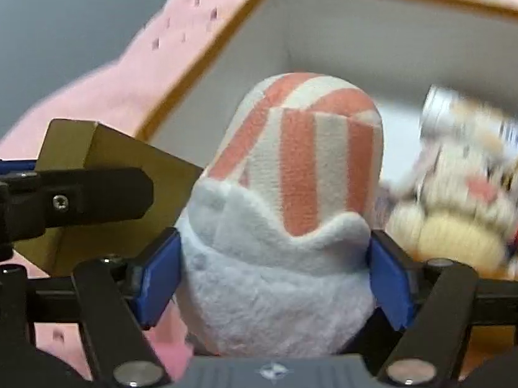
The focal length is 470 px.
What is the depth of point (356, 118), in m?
0.13
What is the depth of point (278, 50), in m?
0.45
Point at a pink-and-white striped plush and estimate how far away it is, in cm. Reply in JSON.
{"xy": [291, 207], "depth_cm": 12.3}
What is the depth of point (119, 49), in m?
1.69
